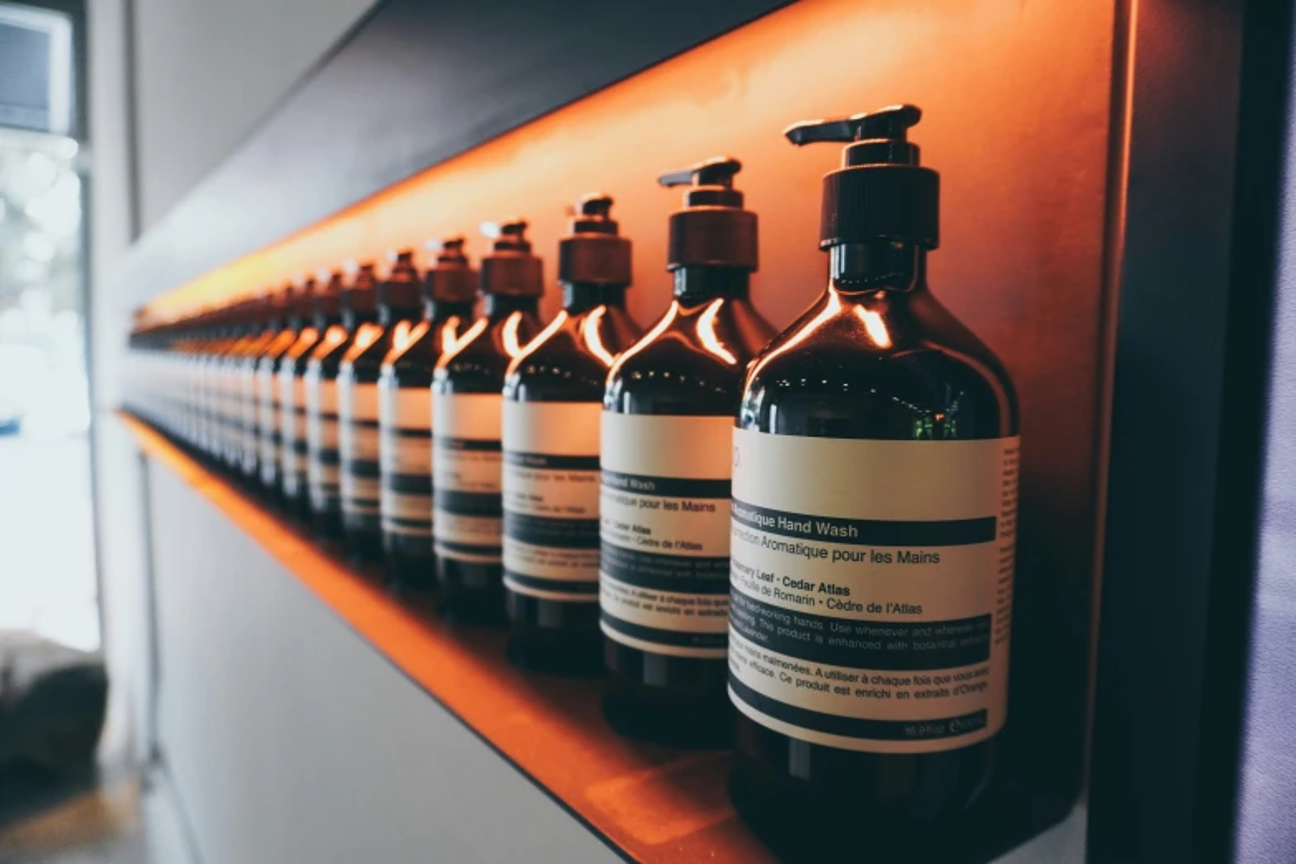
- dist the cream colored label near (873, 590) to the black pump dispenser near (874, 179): 11.8 centimeters
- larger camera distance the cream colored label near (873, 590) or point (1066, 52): point (1066, 52)
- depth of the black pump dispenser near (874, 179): 36.5 centimeters
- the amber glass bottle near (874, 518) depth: 33.8 centimeters
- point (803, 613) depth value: 34.8 centimeters
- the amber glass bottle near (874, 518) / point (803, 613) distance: 3.4 centimeters
